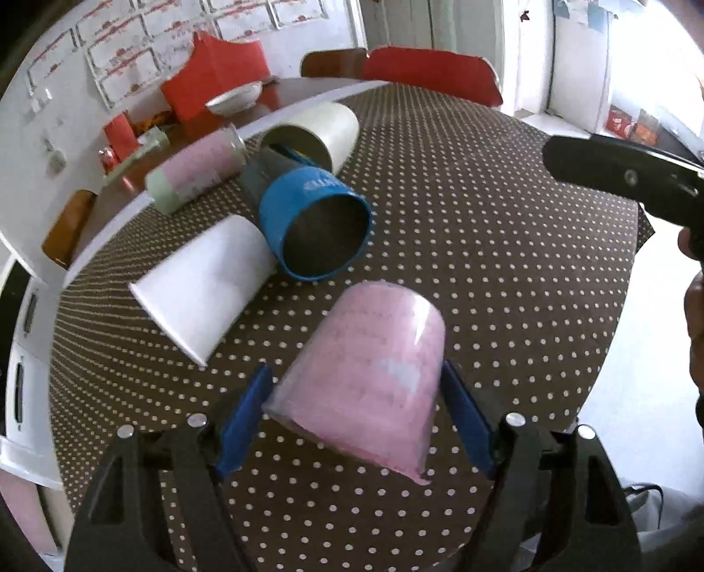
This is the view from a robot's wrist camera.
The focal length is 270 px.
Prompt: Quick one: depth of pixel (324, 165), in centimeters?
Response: Looking through the camera, pixel (324, 165) is about 21.1 cm away.

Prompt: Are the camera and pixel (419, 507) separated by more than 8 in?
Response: No

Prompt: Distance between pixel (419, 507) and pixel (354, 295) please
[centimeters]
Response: The segment joining pixel (419, 507) and pixel (354, 295) has a length of 11.3 cm.

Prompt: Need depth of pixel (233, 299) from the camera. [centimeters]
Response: The distance from the camera to pixel (233, 299) is 15.7 cm.

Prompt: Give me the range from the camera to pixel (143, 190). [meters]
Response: Pixel (143, 190) has a depth from the camera of 0.388 m.

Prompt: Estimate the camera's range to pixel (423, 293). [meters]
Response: The distance between the lens and pixel (423, 293) is 0.173 m.

